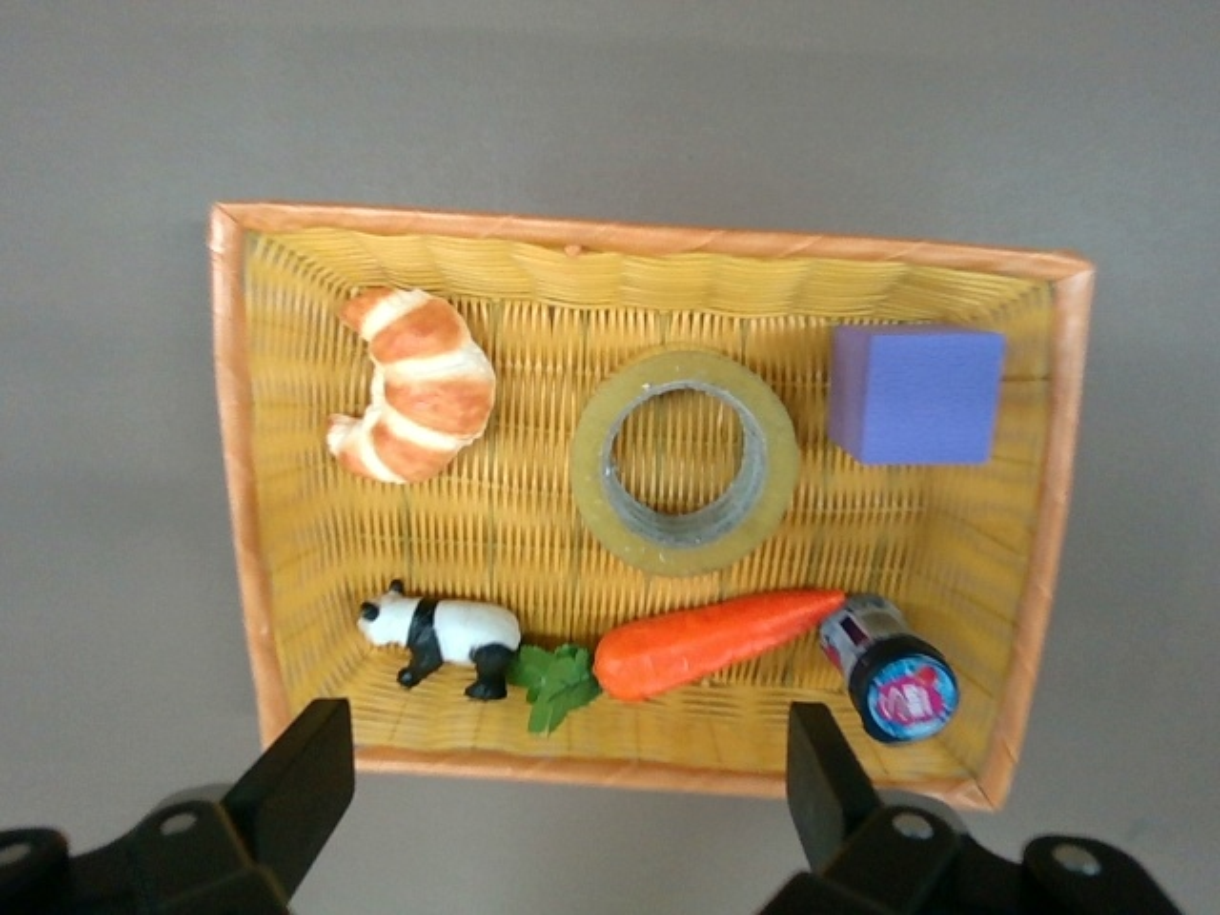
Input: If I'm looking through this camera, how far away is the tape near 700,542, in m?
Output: 0.371
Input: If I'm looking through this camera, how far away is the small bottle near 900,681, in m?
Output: 0.348
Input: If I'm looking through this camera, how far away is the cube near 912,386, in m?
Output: 0.335
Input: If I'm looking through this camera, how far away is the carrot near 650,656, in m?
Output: 0.401
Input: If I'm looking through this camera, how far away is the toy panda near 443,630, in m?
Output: 0.400
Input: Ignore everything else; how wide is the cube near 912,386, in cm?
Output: 7.8
